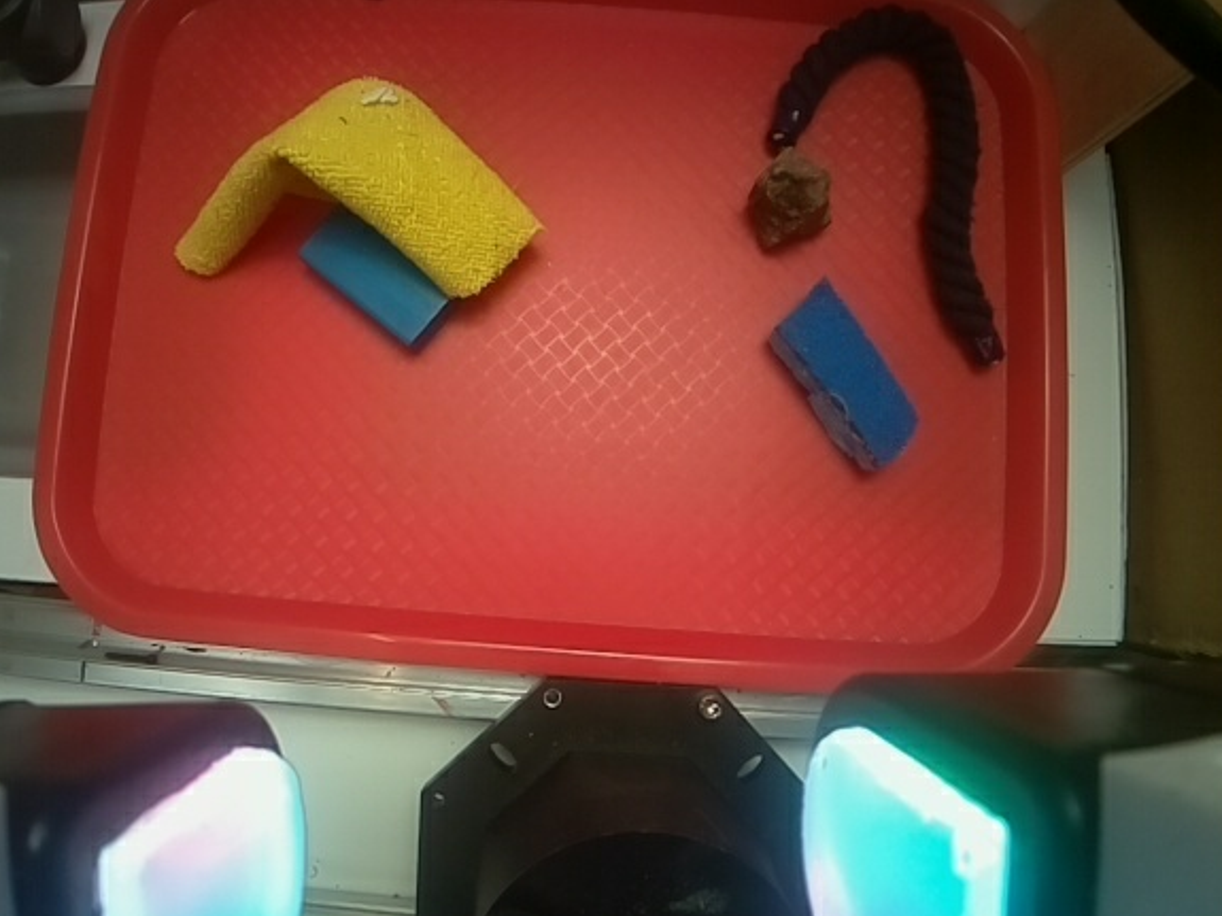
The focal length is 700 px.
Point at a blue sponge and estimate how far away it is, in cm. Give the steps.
Location: (846, 370)
Endpoints: (795, 306), (896, 458)
Size in the image = sqrt((896 - 795)^2 + (458 - 306)^2) = 182 px
Real size: about 7.0 cm
Depth = focal length * real size / size in the image = 700 * 7.0 / 182 = 26.9 cm
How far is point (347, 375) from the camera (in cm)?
29.1
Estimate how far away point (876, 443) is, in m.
0.265
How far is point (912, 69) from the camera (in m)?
0.295
